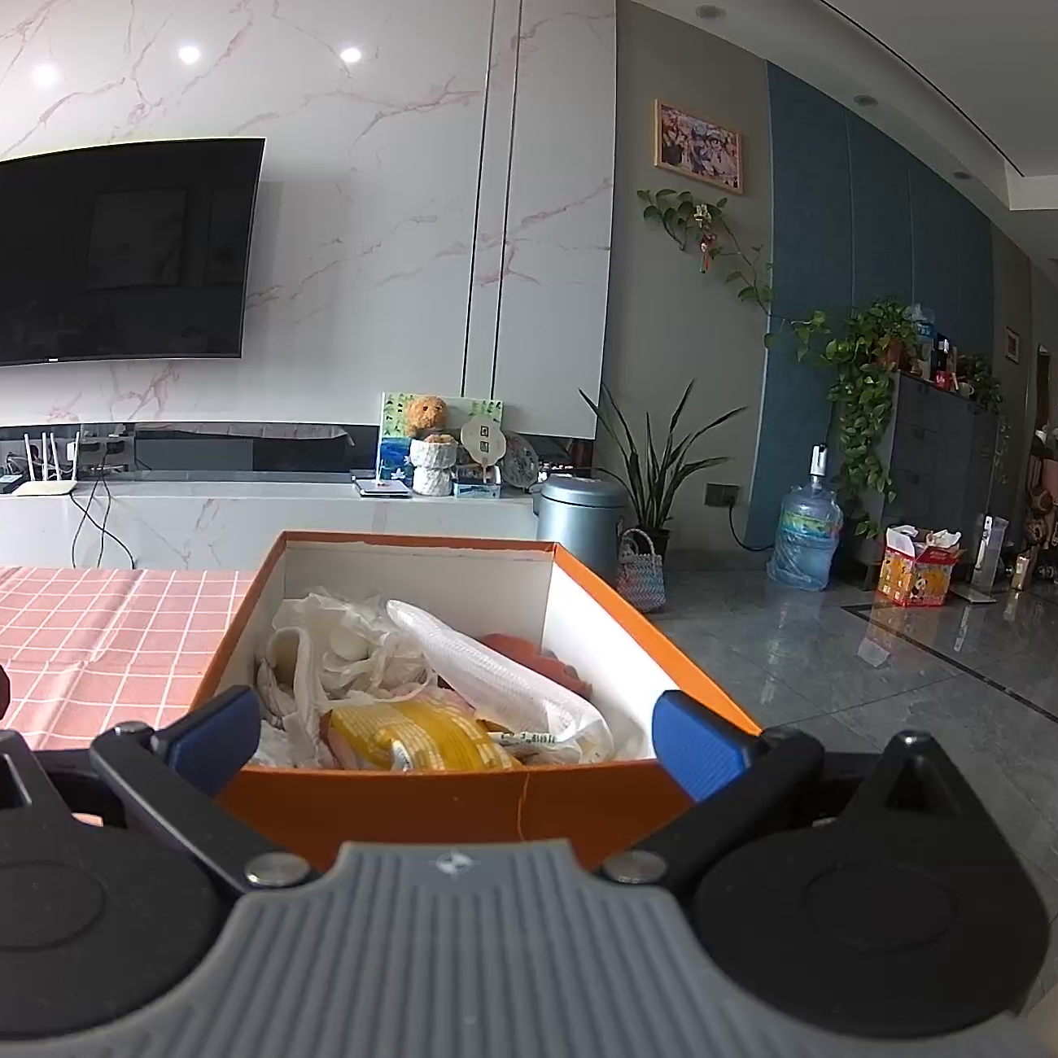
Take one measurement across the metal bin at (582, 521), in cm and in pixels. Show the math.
Physical span ≈ 22.7 cm
Opposite edges: (537, 522), (618, 533)
Span in pixels = √((618 − 537)² + (533 − 522)²) = 82 px
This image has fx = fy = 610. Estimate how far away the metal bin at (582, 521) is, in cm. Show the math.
Depth = focal length × physical span ÷ span in pixels = 610 × 22.7 ÷ 82 = 168.9 cm
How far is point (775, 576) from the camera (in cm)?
227.5
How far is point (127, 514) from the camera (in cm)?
153.2
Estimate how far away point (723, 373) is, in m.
2.13
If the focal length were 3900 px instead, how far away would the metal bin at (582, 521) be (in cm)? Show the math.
Depth = focal length × physical span ÷ span in pixels = 3900 × 22.7 ÷ 82 = 1079.6 cm
